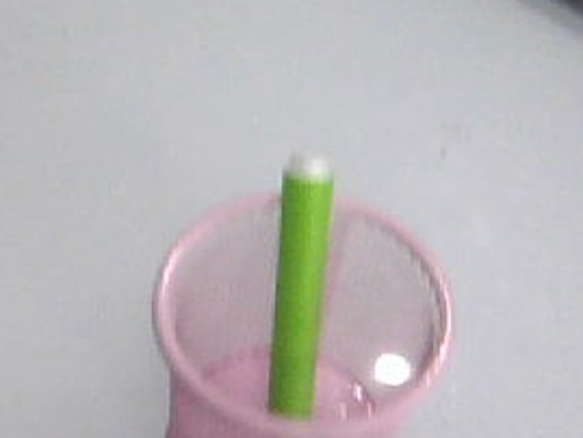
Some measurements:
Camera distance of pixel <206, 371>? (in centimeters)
Around 38.8 cm.

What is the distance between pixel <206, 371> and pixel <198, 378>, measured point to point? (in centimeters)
Looks like 9.5 cm.

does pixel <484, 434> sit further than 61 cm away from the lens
Nope

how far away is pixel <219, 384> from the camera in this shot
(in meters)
0.397 m from the camera.

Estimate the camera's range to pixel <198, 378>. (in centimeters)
Somewhere near 29.4 cm.

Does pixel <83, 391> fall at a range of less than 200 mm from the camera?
Nope

